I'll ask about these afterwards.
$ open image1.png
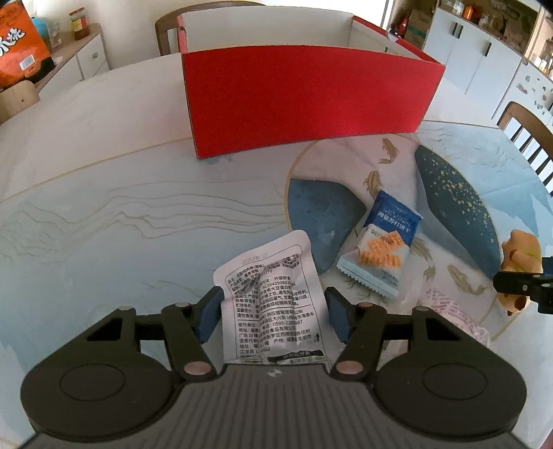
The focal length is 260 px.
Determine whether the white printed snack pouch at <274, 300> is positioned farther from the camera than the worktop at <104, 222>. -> No.
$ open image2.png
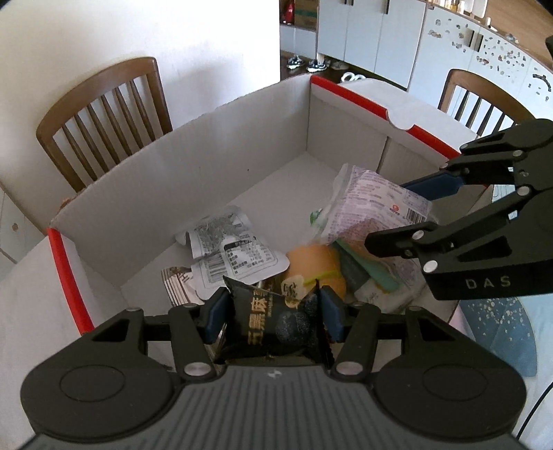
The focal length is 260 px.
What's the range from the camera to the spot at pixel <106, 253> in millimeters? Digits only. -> 181
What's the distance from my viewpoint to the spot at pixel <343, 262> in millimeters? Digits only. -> 191
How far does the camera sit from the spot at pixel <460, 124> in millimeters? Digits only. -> 389
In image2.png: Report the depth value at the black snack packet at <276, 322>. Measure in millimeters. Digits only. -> 125
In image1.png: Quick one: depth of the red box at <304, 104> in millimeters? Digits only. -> 211
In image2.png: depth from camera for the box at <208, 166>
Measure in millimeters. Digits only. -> 215
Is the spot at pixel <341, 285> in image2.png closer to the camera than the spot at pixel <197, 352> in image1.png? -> No.
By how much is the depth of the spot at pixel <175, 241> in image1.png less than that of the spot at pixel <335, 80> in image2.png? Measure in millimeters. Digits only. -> 1860
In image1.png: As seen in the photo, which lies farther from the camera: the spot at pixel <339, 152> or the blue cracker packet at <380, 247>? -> spot at pixel <339, 152>
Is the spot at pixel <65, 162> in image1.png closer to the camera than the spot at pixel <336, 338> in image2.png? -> No.
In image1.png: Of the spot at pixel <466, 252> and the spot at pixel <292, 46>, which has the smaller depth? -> spot at pixel <292, 46>
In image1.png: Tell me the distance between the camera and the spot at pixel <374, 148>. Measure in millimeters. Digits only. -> 260
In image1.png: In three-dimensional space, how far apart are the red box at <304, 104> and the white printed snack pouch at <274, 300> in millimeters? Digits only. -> 171
